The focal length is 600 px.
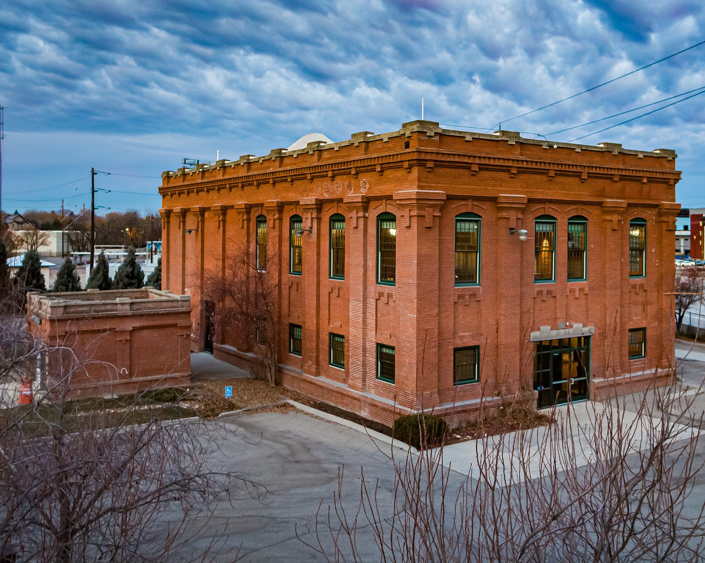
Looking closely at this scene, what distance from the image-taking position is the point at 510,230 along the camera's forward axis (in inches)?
806

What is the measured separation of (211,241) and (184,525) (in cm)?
2018

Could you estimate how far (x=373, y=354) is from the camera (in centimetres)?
2078

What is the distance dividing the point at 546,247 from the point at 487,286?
3200 mm

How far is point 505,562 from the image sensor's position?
7.66m

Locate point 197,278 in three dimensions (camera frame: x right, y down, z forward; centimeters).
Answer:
(-825, -18, 3203)

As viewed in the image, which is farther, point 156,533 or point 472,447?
point 472,447

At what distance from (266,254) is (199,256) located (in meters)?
7.22

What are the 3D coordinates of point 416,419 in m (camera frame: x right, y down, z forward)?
(1.94, 4.17, 18.17)

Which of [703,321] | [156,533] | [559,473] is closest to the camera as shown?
[156,533]

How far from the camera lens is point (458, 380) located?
66.4ft

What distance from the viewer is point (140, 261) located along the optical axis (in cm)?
7625

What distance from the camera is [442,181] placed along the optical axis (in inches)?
755

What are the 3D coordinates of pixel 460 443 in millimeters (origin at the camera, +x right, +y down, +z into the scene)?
(3324, 4958, 18500)

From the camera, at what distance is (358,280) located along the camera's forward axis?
21.0 m

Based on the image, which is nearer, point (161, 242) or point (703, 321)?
point (161, 242)

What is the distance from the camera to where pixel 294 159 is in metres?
24.4

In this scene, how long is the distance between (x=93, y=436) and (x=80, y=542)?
135 centimetres

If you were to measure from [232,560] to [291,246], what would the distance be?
51.0ft

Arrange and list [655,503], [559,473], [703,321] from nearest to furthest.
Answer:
[655,503] < [559,473] < [703,321]

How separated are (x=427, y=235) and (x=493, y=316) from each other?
390 centimetres

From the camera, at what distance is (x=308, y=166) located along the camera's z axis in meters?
23.2

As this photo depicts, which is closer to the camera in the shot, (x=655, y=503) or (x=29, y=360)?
(x=655, y=503)
